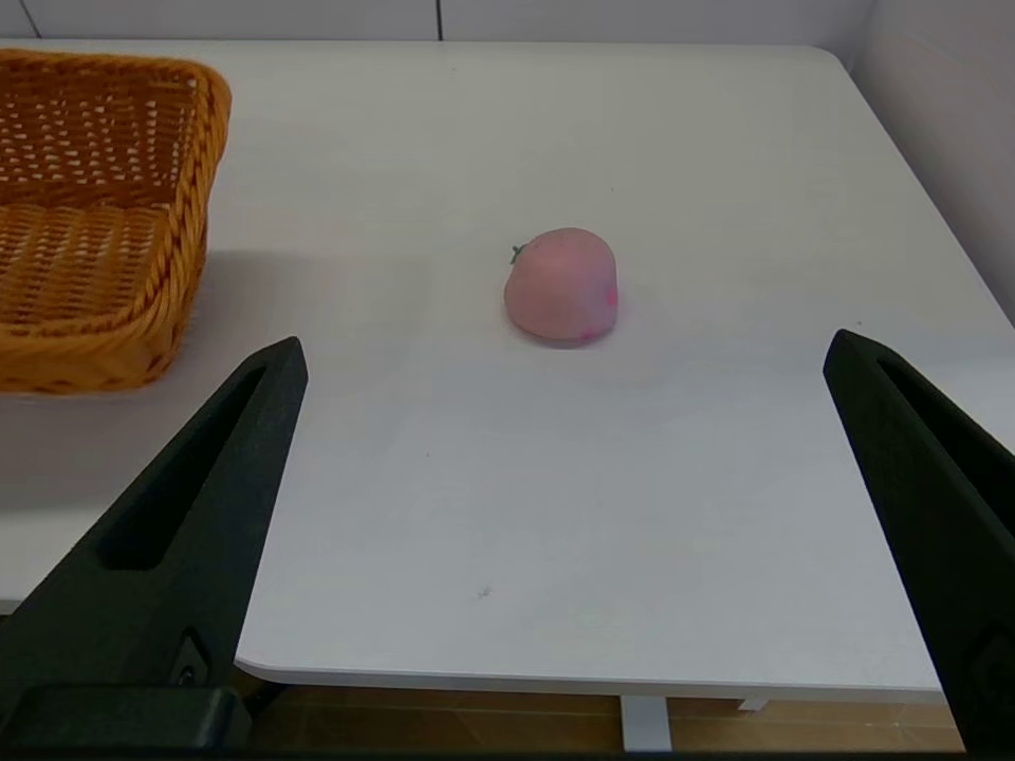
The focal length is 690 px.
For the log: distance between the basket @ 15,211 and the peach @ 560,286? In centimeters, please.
34.6cm
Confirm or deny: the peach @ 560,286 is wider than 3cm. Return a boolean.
true
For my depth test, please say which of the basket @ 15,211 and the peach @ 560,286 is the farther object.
the basket
